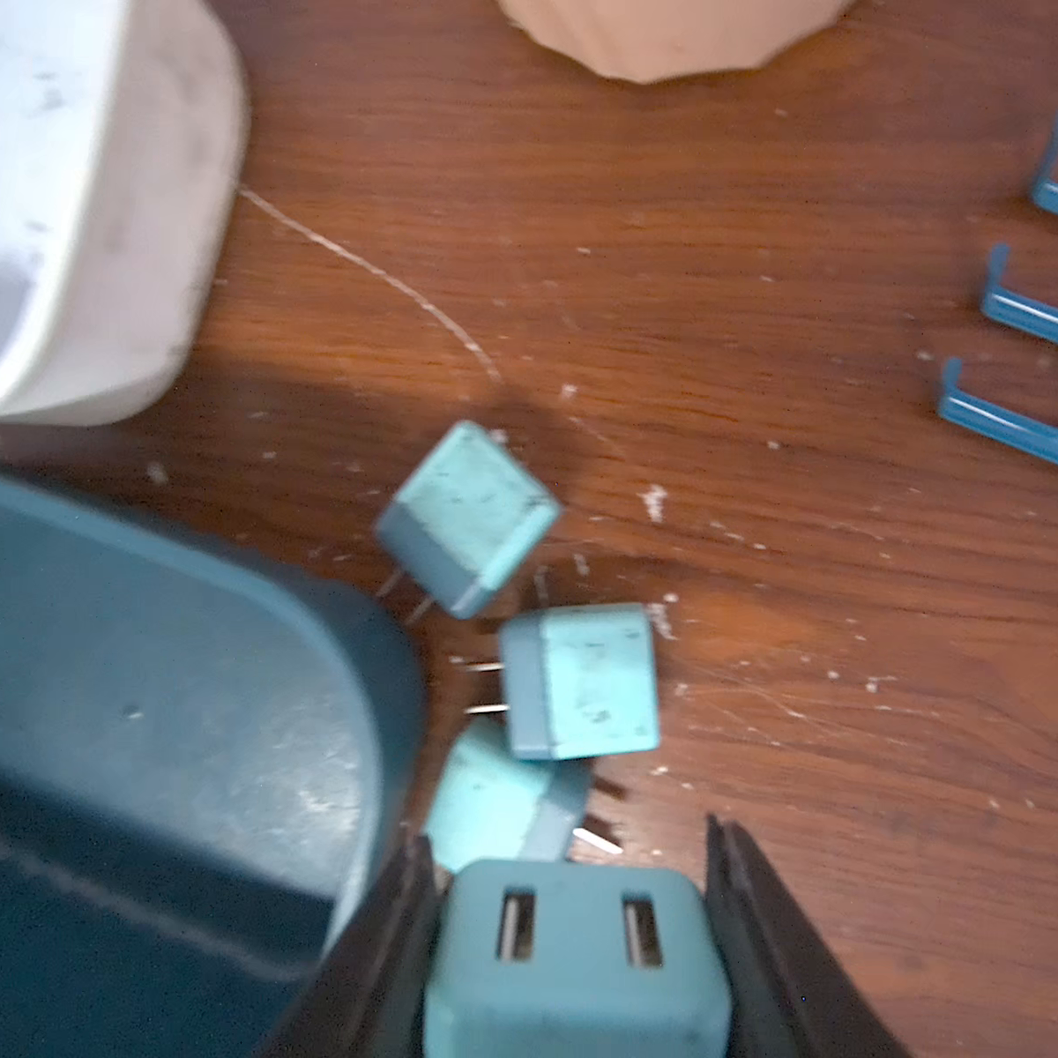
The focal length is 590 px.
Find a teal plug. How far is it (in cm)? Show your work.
Position in the image: (576, 960)
Edge pixels: (433, 959), (720, 959)
Span in pixels = 720 - 433 = 287 px
True span ≈ 3.5 cm
Depth = focal length * true span / span in pixels = 590 * 3.5 / 287 = 7.2 cm
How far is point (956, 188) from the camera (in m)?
0.182
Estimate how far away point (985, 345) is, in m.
0.183
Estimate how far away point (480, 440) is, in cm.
18.0
